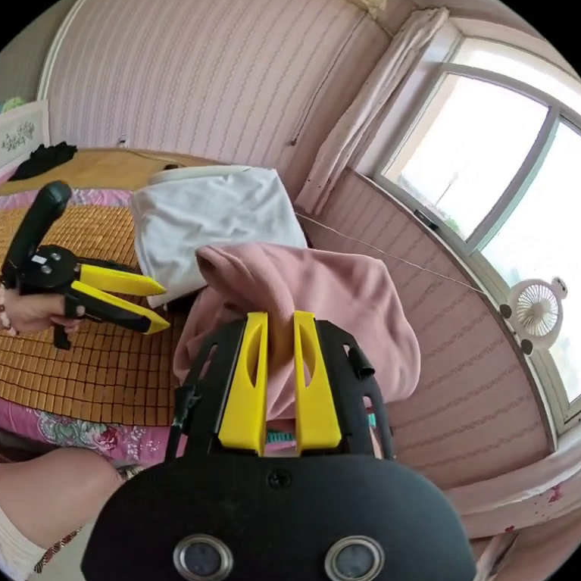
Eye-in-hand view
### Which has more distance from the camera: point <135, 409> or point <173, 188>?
Of the two, point <173, 188> and point <135, 409>, the farther is point <173, 188>.

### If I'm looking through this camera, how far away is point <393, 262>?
Point <393, 262> lies at roughly 144.9 centimetres from the camera.

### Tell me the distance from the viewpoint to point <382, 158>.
Seen from the camera, point <382, 158> lies at a depth of 166.8 centimetres.

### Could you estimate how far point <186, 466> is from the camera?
The depth of point <186, 466> is 3.9 centimetres.

